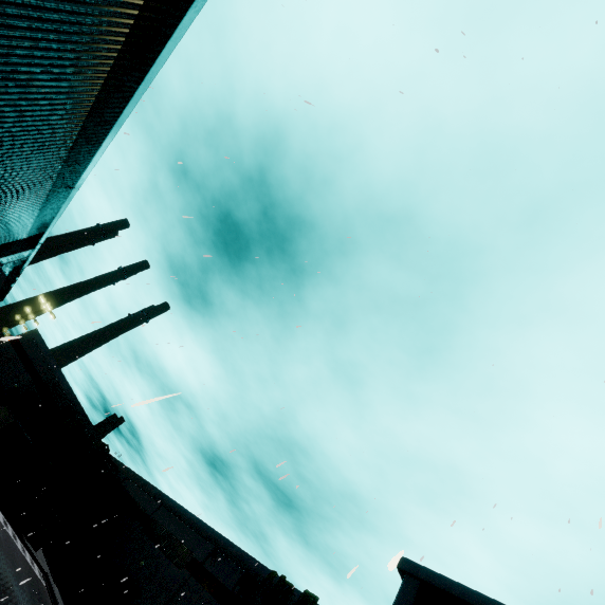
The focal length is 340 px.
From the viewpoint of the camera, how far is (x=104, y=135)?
286 centimetres

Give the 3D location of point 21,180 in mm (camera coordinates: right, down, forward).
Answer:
(-3182, -1382, 3638)

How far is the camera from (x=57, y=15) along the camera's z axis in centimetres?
179

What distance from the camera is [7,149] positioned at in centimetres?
291

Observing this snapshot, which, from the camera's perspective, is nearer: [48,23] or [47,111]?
[48,23]

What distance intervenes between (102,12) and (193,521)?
39.2 metres

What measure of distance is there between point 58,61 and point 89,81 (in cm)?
34

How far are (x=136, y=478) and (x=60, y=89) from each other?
5107cm

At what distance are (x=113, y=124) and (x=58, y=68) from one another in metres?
0.53

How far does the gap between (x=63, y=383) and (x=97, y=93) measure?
59094 mm

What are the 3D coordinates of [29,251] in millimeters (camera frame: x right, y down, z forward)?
(-5215, -983, 6181)

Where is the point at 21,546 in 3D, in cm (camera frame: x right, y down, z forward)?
(-2370, 2037, 2829)

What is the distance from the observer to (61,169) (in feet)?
12.3

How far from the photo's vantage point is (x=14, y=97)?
2290mm

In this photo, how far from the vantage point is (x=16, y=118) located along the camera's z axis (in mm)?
2533

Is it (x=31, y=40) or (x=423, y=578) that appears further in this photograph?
(x=423, y=578)

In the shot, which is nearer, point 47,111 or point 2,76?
point 2,76

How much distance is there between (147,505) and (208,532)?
11.5 m

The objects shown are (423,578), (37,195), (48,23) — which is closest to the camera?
(48,23)

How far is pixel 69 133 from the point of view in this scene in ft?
10.1

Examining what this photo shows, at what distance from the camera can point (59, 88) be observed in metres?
2.39

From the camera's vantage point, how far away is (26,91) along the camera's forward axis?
2.28m

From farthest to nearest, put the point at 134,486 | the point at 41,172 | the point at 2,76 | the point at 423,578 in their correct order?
the point at 134,486 → the point at 423,578 → the point at 41,172 → the point at 2,76
